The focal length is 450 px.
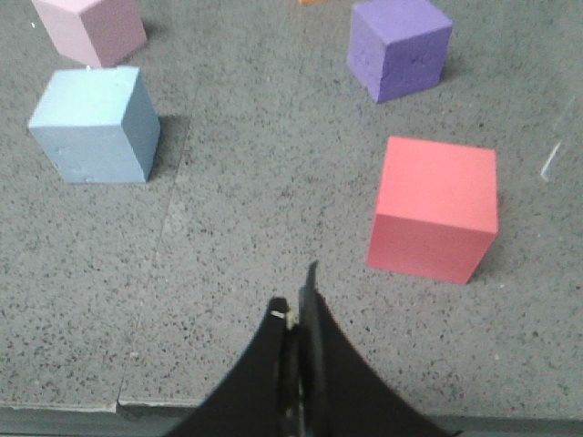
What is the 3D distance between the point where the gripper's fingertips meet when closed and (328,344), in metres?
0.030

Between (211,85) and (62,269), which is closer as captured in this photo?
(62,269)

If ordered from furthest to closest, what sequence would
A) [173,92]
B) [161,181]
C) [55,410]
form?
1. [173,92]
2. [161,181]
3. [55,410]

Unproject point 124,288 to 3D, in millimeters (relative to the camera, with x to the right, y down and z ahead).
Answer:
(-103, 50, 284)

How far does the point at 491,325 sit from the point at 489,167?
0.091 m

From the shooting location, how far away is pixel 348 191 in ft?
1.057

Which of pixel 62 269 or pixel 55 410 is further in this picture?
pixel 62 269

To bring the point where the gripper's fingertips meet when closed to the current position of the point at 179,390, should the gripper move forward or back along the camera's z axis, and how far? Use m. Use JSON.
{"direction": "forward", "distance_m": 0.129}

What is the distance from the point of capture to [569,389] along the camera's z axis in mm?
238

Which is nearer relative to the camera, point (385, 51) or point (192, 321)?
point (192, 321)

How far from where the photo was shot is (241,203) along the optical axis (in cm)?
32.0

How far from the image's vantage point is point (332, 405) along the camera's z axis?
2.68 inches

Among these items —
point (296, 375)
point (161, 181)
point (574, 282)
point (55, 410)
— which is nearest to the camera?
point (296, 375)

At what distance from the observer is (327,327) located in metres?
0.095

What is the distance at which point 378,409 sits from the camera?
6.7 cm

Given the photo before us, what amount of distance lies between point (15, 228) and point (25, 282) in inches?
1.89

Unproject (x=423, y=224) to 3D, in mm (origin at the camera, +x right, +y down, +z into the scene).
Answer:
(71, 9, 236)

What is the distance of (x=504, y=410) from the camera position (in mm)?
233

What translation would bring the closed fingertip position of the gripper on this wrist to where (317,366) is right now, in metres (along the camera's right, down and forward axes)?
(0.002, -0.004, -0.036)

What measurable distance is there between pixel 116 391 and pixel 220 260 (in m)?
0.094

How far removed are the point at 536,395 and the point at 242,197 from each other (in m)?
0.213

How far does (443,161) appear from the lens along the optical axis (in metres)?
0.258

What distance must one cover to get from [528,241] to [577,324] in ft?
0.187

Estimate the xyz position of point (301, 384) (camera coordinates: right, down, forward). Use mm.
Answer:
(3, 39, 100)

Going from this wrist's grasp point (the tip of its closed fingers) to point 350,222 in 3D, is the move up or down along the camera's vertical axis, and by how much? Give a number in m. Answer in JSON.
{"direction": "up", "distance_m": 0.022}

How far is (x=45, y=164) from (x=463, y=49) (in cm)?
37.4

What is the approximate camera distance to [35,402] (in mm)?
245
